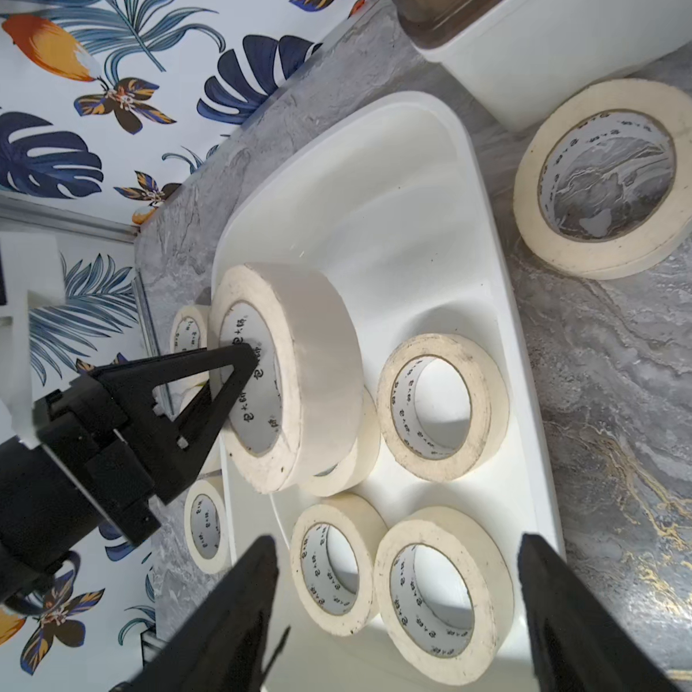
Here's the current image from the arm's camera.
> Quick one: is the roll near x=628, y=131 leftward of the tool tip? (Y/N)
N
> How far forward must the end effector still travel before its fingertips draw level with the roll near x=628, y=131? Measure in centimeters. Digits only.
23.7
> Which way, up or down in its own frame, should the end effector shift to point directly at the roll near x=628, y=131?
up
